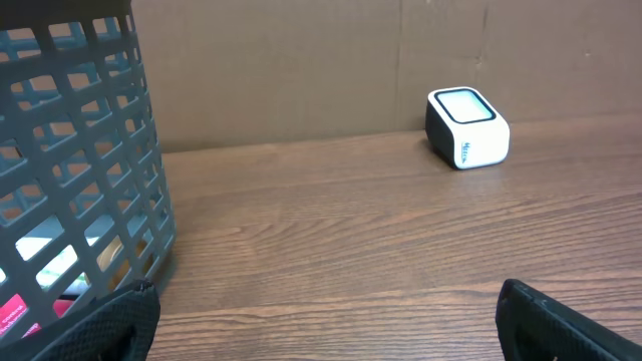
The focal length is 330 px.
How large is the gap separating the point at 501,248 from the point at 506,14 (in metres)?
0.421

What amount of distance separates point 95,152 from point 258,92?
41.4 centimetres

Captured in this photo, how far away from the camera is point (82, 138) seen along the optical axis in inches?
7.84

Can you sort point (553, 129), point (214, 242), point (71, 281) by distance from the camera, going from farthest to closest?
1. point (553, 129)
2. point (214, 242)
3. point (71, 281)

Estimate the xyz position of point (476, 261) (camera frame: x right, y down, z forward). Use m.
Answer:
(0.157, 0.081, 0.328)

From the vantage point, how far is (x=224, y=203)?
0.457 meters

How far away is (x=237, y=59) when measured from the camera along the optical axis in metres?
0.568

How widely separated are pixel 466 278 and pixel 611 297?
0.117m

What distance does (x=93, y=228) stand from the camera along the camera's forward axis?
0.218 m

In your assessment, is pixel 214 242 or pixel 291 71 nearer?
pixel 214 242

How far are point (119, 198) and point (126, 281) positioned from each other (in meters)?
0.065

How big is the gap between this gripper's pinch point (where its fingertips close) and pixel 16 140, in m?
0.171

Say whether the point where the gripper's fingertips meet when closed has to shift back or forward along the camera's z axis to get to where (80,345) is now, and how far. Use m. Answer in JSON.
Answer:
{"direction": "back", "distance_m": 0.032}

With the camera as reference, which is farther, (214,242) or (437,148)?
(437,148)

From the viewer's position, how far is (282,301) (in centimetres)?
30.4

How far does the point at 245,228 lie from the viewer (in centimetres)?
40.3

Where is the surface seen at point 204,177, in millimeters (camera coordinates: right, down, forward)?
(-189, -5, 523)

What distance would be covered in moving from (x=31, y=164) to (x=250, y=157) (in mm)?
410

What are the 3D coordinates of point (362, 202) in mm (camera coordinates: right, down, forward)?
(54, 28, 435)

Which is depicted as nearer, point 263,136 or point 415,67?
point 415,67

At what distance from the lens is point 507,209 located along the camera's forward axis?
15.63 inches

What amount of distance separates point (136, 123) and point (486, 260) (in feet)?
1.135

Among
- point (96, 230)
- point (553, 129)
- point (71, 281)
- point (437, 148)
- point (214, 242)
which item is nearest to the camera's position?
point (71, 281)

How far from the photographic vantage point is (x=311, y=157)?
0.557m

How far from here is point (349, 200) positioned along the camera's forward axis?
43.9 cm

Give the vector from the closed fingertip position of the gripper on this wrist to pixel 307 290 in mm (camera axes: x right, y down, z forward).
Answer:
(-13, 71, 218)

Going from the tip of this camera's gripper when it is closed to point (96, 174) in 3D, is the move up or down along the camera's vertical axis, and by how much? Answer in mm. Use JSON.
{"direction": "up", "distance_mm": 38}
